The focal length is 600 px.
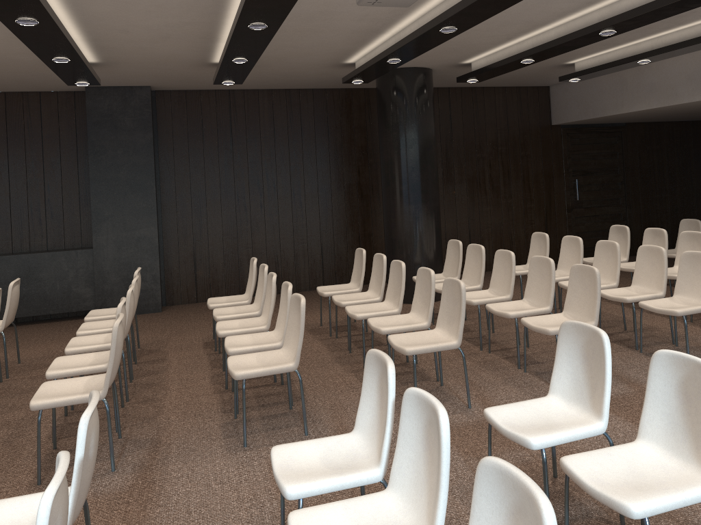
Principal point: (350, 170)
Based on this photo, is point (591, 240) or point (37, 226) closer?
point (37, 226)

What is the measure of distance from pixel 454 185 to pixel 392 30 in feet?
15.2

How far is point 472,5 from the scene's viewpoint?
4.34m

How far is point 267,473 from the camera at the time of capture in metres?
3.55

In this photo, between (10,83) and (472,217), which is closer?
(10,83)

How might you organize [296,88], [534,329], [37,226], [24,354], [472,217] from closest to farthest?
[534,329] < [24,354] < [37,226] < [296,88] < [472,217]

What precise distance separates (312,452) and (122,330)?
176cm

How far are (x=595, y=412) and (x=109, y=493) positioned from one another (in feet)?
8.86

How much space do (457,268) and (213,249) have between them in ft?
12.3

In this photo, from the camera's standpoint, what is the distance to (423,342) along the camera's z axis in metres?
4.51

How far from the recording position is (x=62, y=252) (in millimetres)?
8025

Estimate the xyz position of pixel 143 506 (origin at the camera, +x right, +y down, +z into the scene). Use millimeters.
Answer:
(-1125, 1830, 3260)

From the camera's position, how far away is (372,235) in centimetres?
963

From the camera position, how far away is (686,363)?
253cm

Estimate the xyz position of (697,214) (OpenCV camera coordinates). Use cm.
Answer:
(665, 86, 1149)

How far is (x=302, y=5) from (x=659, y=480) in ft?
13.0

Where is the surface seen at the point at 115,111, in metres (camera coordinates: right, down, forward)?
(-3.22, -0.80, 8.22)

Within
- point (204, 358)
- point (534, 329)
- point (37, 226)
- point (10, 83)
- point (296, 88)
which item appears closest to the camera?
point (534, 329)

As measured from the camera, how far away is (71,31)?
533 centimetres

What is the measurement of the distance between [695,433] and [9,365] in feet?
20.2

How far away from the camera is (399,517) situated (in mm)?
2223

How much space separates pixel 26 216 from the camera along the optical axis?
8.23 m
